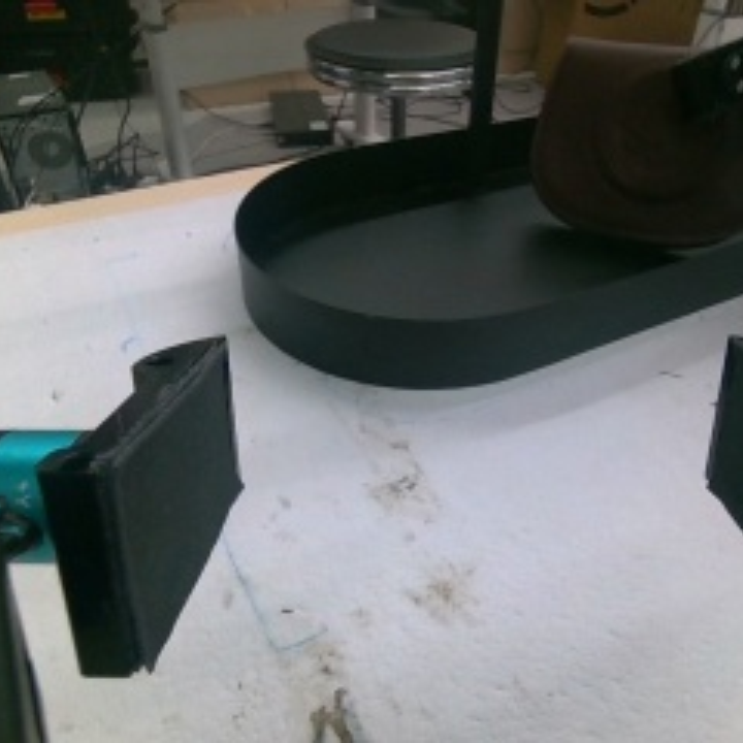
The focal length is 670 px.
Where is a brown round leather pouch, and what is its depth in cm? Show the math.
Pixel: (657, 178)
Opposite edges: (642, 239), (682, 51)
Size in pixels = sqrt((682 - 642)^2 + (239 - 51)^2) = 192 px
Actual size: about 7.9 cm
Distance from the camera = focal length * actual size / size in pixels = 670 * 7.9 / 192 = 27.6 cm
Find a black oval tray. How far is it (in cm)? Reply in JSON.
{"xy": [425, 286], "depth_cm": 29.2}
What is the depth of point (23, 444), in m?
0.077
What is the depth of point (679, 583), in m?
0.180
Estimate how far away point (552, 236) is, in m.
0.331
